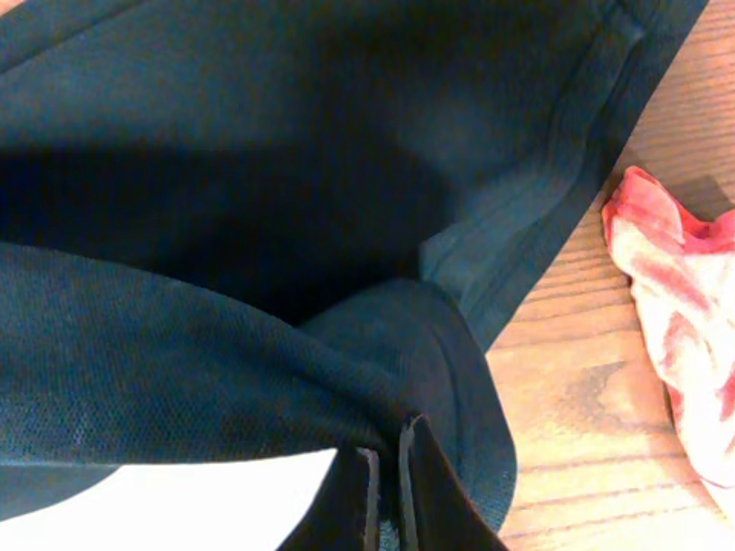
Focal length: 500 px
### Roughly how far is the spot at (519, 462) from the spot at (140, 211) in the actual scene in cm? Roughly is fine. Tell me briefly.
It's about 22 cm.

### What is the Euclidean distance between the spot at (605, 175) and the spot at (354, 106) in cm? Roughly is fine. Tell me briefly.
About 13 cm.

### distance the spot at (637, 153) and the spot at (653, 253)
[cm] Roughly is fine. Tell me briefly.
Looks like 5 cm.

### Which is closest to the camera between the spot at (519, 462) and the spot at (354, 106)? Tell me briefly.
The spot at (354, 106).

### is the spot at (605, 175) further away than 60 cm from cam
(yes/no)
no

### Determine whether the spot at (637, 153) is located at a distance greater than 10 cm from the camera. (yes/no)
yes

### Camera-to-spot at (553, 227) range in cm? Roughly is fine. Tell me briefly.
Approximately 24 cm.

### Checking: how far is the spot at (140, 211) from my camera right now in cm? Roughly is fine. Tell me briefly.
Its depth is about 21 cm.

